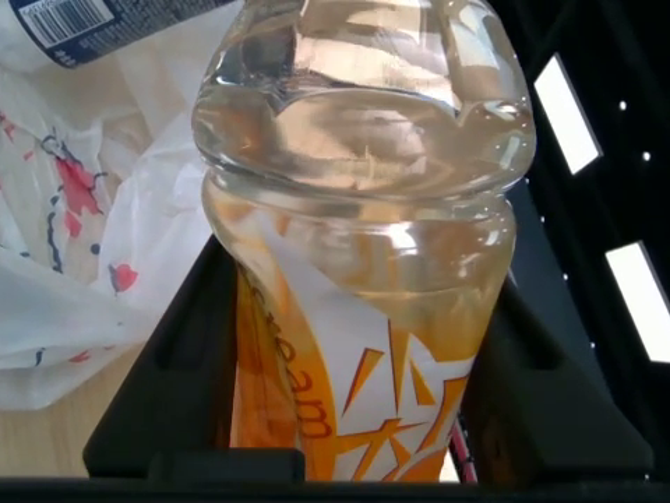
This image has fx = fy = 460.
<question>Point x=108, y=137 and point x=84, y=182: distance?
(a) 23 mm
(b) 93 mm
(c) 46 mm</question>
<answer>c</answer>
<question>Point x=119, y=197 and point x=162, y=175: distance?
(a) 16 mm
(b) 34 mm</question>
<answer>b</answer>
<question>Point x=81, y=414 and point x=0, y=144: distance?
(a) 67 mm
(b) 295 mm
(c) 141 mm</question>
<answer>c</answer>
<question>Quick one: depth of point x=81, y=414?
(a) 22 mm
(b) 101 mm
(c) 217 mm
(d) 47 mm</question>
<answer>c</answer>
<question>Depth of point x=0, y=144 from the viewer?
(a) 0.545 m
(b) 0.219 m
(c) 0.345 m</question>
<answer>b</answer>
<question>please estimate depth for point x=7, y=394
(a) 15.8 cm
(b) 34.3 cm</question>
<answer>a</answer>
